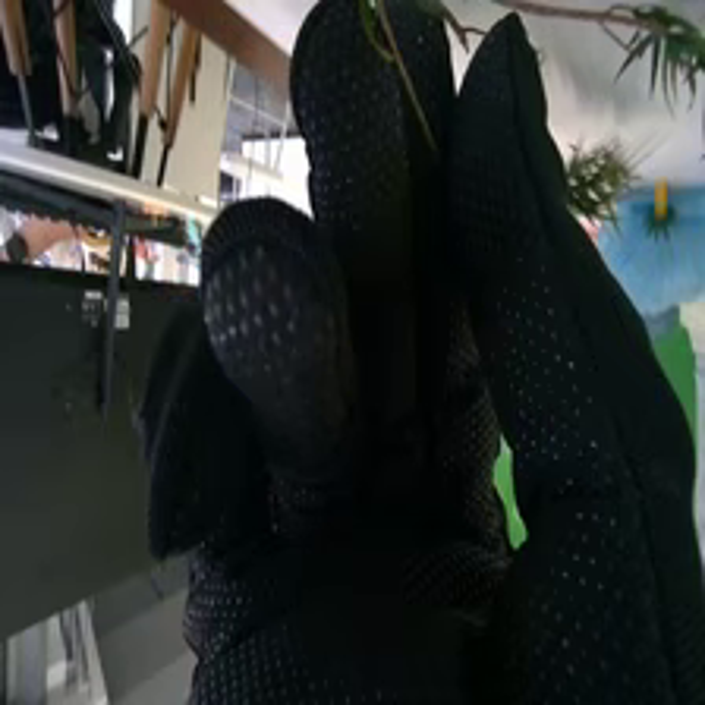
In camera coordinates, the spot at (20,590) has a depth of seven hundred twenty-five millimetres.
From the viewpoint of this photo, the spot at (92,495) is seven hundred eighty-six millimetres away.
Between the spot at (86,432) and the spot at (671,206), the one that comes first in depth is the spot at (671,206).
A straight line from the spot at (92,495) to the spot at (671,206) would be nine hundred eighty-seven millimetres long.
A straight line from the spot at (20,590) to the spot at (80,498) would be one hundred thirty-four millimetres long.
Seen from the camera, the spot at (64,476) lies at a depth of seven hundred forty-eight millimetres.
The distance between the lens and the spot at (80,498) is seven hundred seventy-two millimetres.
